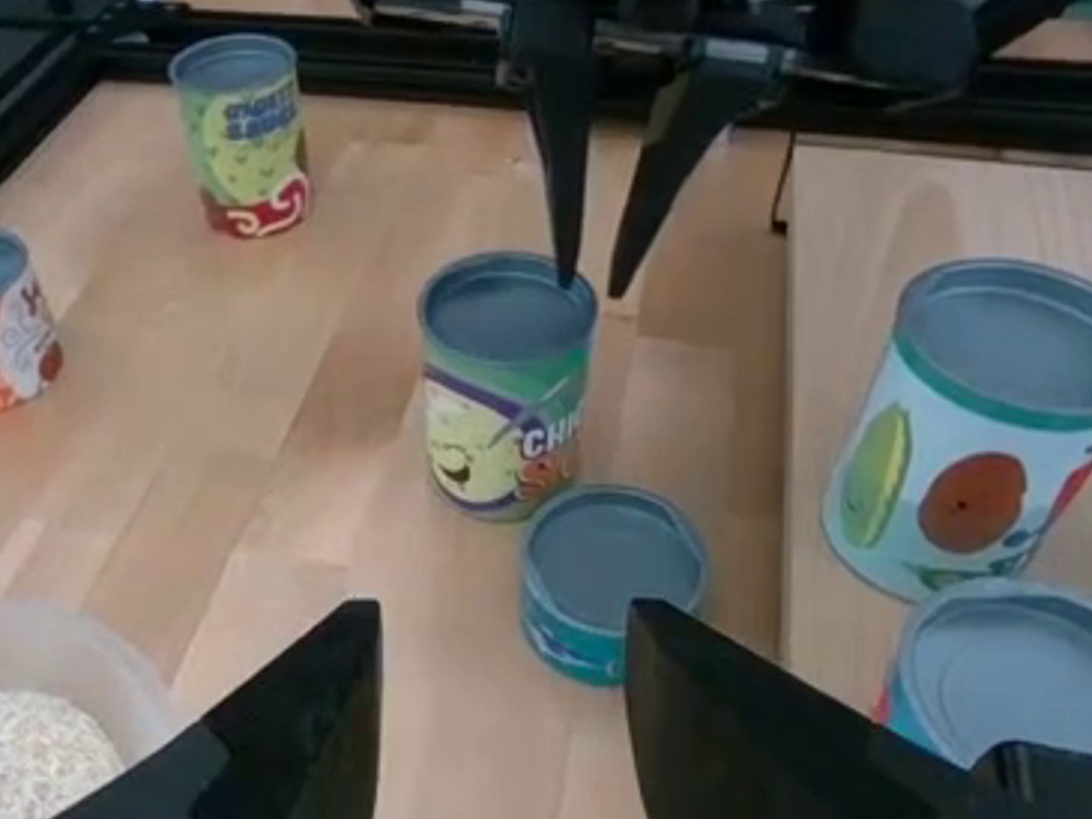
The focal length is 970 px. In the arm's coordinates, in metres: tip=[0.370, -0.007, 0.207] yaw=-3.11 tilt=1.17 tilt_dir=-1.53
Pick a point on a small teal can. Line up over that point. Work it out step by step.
Small teal can: pixel (611, 548)
Spot straight below the gripper: below the image
Error right in the image ≈ 0.058 m
Error up in the image ≈ 0.164 m
Image right, in the arm's axes = (cos(yaw), sin(yaw)) = (cos(-3.11), sin(-3.11)) = (-1.000, -0.032)
Image up, in the arm's axes = (-sin(yaw), cos(yaw)) = (0.032, -1.000)
Move = error right × image right + error up × image up = 0.058 × (-1.000, -0.032) + 0.164 × (0.032, -1.000) = (-0.053, -0.166) m
Target = tip + move = (0.370, -0.007) + (-0.053, -0.166) = (0.317, -0.173) m
Distance to move = √((-0.053)² + (-0.166)²) = 0.174 m
Already lined up (within 0.02 m)? 0.174 ≥ 0.02, so no
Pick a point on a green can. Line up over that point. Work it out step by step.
Green can: pixel (504, 321)
Spot straight below the gripper: below the image
Error right in the image ≈ 0.021 m
Error up in the image ≈ 0.223 m
Image right, in the arm's axes = (cos(yaw), sin(yaw)) = (cos(-3.11), sin(-3.11)) = (-1.000, -0.032)
Image up, in the arm's axes = (-sin(yaw), cos(yaw)) = (0.032, -1.000)
Move = error right × image right + error up × image up = 0.021 × (-1.000, -0.032) + 0.223 × (0.032, -1.000) = (-0.014, -0.224) m
Target = tip + move = (0.370, -0.007) + (-0.014, -0.224) = (0.356, -0.231) m
Distance to move = √((-0.014)² + (-0.224)²) = 0.224 m
Already lined up (within 0.02 m)? 0.224 ≥ 0.02, so no
